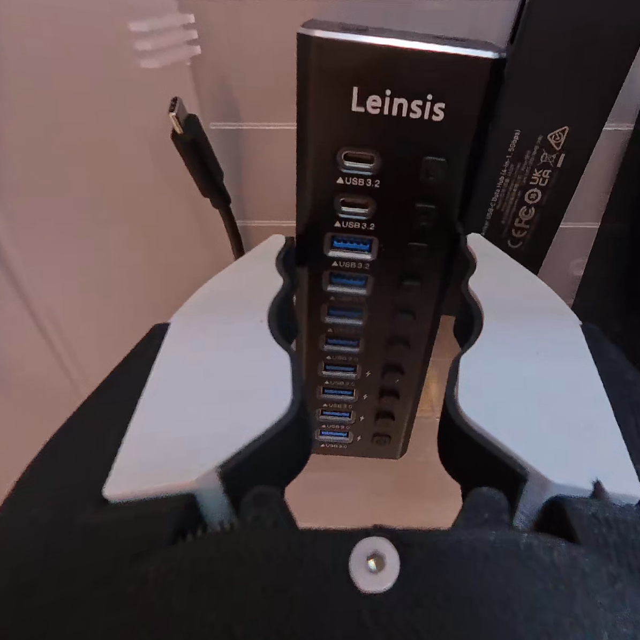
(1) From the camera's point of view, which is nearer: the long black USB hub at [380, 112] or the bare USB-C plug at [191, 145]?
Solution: The long black USB hub.
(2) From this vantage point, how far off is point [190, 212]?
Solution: Roughly 15.0 centimeters.
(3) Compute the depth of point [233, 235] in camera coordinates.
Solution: Roughly 15.4 centimeters.
